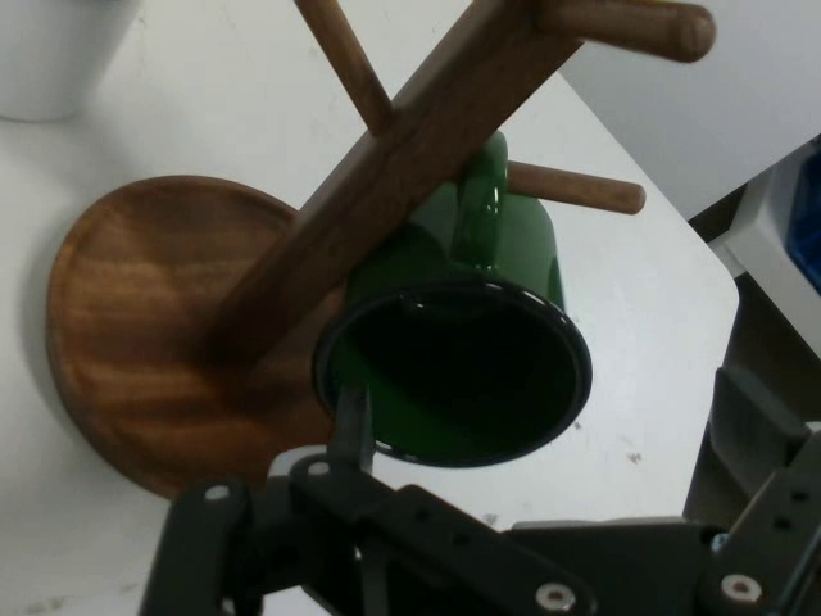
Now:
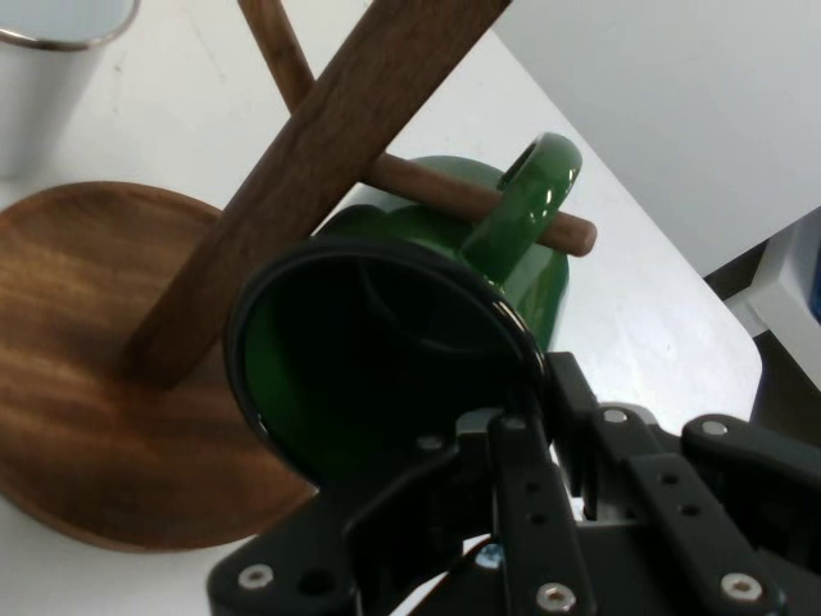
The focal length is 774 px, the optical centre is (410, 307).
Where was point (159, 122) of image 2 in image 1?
[182, 74]
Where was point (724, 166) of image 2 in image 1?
[704, 112]
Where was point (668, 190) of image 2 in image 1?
[651, 137]
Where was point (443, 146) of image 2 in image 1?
hidden
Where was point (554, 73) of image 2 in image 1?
hidden
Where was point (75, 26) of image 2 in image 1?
out of view
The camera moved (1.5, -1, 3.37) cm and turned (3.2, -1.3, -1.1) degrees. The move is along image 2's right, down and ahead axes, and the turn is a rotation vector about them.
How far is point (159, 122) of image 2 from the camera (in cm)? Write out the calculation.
Same point in image 1: (182, 74)
Lens distortion: small
With the camera's turn undone = (182, 74) rotated by (-3.2, 1.3, 1.1) degrees = (208, 118)
Disparity in x = 208 - 159 = 49 px
Pixels from centre = 208 - 410 = -202 px
Depth = (focal length · move right - pixels from centre · move ahead) / disparity = (774 · 1.5 - (-202) · 3.37) / 49 = (1161 - (-680.74)) / 49 = 1841.74 / 49 = 37.6 cm
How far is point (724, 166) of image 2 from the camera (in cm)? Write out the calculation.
Same point in image 1: (704, 112)
Lens distortion: small
With the camera's turn undone = (704, 112) rotated by (-3.2, 1.3, 1.1) degrees = (724, 162)
Disparity in y = 162 - 166 = -4 px, too small to triangulate
Depth ≈ 99.7 cm
